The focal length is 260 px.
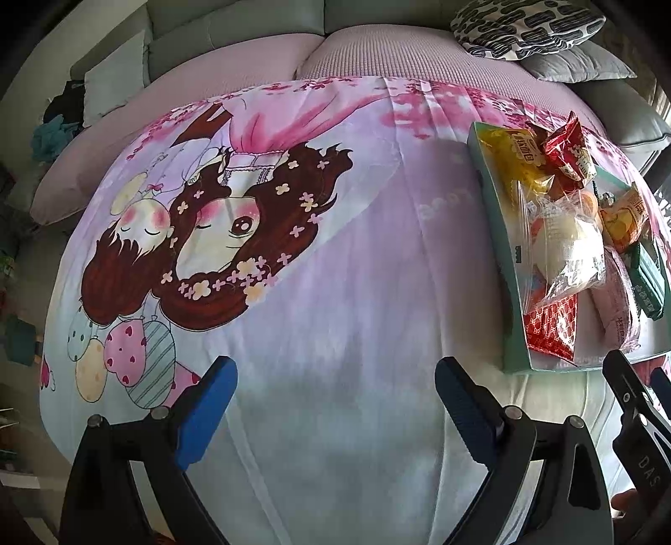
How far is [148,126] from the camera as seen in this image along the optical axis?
12.68 inches

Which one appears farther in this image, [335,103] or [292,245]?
[335,103]

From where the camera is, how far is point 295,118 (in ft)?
0.830

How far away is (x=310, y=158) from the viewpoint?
22.1 centimetres

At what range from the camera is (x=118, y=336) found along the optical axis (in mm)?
171

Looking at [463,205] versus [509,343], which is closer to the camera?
[509,343]

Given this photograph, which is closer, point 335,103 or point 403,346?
point 403,346

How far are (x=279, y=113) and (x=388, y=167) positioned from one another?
0.546 ft

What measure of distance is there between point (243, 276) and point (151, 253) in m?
0.114

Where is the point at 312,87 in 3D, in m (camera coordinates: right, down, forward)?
(-0.032, -0.287, 0.285)

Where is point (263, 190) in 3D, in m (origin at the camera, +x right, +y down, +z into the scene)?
(-0.063, -0.088, 0.212)

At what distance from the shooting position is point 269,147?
0.235 meters

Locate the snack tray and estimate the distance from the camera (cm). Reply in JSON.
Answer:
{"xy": [499, 235], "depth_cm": 15.5}

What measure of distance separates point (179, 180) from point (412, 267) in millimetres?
252

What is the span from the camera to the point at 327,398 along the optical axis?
145 mm

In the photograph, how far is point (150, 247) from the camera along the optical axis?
203 mm

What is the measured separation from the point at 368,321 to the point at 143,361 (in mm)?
181

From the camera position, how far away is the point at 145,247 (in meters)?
0.203

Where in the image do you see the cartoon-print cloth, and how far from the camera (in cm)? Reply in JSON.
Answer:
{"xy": [336, 294], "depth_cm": 16.9}
